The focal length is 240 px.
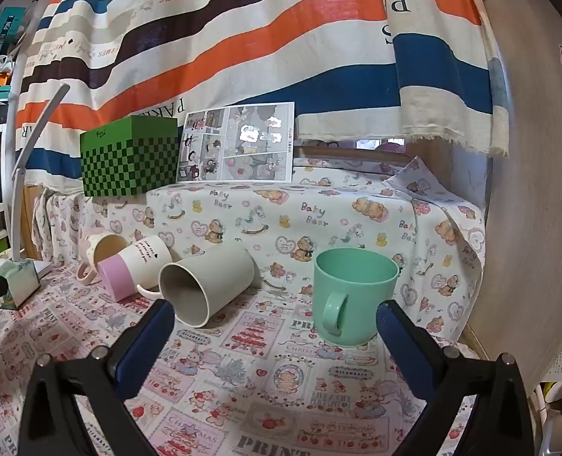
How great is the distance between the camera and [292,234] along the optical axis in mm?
320

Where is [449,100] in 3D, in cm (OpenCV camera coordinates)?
(17.1, -12.9, 17.1)

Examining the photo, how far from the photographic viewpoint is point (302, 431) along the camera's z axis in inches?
5.30

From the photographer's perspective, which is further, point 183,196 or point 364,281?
point 183,196

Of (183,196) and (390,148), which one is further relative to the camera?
(390,148)

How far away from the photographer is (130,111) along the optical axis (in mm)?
401

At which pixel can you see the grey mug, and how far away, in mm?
(206, 283), 241 mm

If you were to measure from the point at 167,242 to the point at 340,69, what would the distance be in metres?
0.38

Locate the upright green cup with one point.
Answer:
(350,294)

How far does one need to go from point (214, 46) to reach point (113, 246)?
427mm

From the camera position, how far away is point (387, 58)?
24.2cm

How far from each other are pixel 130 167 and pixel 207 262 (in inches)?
8.40

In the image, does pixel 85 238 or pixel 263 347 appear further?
pixel 85 238

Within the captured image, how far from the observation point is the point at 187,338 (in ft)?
0.78

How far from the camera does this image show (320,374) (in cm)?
19.6

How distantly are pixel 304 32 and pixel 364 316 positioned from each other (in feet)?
1.31

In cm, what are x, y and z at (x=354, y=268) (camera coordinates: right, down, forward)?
(9.0, 4.9, 28.1)

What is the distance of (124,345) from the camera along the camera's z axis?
63 mm

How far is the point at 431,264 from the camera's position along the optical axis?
10.99 inches
